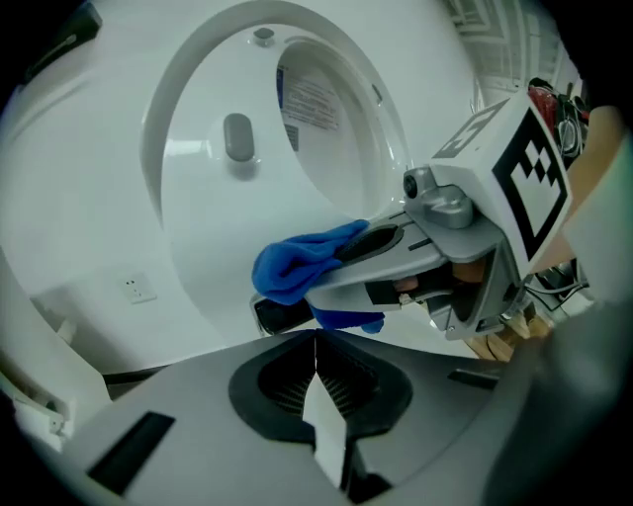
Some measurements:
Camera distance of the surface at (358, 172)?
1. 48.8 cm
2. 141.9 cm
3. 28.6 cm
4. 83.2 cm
3
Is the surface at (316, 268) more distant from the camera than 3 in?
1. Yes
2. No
1
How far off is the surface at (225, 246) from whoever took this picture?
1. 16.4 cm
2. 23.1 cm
1
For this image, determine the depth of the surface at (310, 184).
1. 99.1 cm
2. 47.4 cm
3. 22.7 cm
3
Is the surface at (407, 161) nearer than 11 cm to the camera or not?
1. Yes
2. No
2
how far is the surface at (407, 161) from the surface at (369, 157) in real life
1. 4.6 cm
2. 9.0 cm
2
